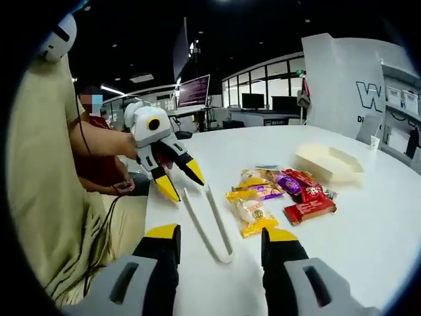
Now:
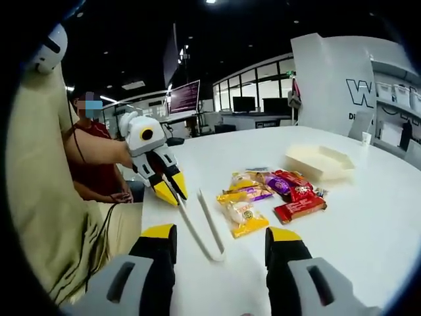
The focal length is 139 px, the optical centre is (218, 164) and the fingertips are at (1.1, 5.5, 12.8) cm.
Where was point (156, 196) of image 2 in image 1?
[158, 191]
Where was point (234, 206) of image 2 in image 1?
[244, 204]
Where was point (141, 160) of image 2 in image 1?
[146, 151]
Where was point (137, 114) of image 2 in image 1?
[144, 104]
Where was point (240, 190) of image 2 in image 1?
[249, 187]
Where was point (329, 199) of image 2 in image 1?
[338, 202]
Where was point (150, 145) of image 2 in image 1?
[157, 135]
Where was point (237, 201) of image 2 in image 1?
[247, 199]
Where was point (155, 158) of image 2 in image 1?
[162, 148]
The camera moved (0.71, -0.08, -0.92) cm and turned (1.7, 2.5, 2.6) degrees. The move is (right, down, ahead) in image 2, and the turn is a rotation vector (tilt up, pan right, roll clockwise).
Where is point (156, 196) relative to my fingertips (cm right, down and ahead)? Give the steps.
Same point in image 1: (158, 191)
Lens distortion: small
With the camera's turn undone = (158, 191) rotated by (-1.7, -2.5, -2.6) degrees = (152, 199)
Shift in x = 152 - 156 = -4 px, too small to triangulate
Depth by eye ≈ 25.3 cm
Right of the camera ≈ -12.4 cm
Down from the camera ≈ 6.3 cm
From the fingertips = (right, down, depth) - fingertips = (-12.4, 6.3, 25.3) - (1.1, 5.5, 12.8) = (-13.5, 0.8, 12.5) cm
Between the fingers? no
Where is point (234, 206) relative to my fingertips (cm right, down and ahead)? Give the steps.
Same point in image 1: (244, 204)
Lens distortion: small
With the camera's turn undone = (244, 204) rotated by (-1.7, -2.5, -2.6) degrees = (240, 207)
Shift in x = 240 - 234 = 6 px, too small to triangulate
Depth by eye ≈ 18.5 cm
Right of the camera = (x - centre x) · depth / focal length = (234 - 218) · 18.5 / 139 = 2.1 cm
Down from the camera = (y - centre y) · depth / focal length = (206 - 164) · 18.5 / 139 = 5.6 cm
From the fingertips = (right, down, depth) - fingertips = (2.1, 5.6, 18.5) - (1.1, 5.5, 12.8) = (1.0, 0.1, 5.7) cm
Between the fingers? no
